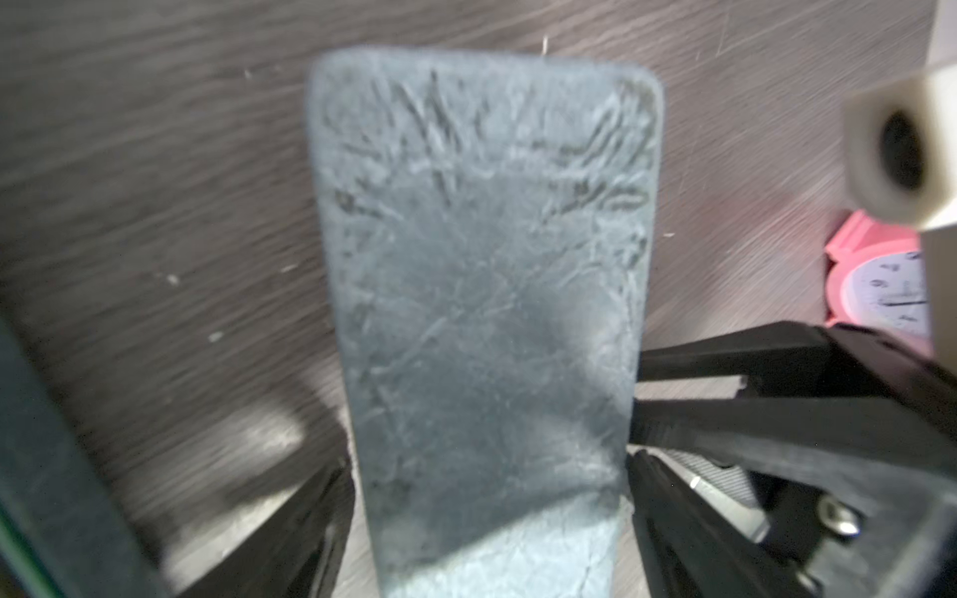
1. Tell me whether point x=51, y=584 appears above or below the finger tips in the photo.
Below.
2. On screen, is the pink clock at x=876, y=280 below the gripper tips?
No.
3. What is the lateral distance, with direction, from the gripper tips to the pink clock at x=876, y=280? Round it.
Right: 26 cm.
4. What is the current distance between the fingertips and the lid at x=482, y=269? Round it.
6 cm.
